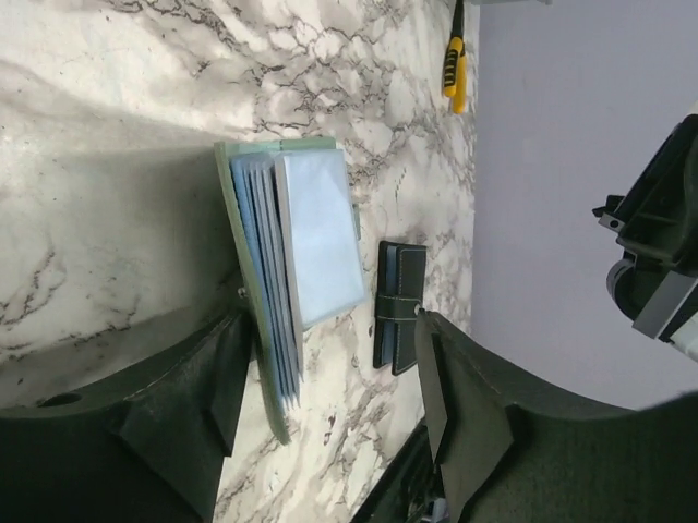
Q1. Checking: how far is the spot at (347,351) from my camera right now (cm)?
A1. around 30.0 cm

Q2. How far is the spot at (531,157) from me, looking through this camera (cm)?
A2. around 71.9 cm

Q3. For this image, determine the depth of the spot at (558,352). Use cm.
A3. around 73.1 cm

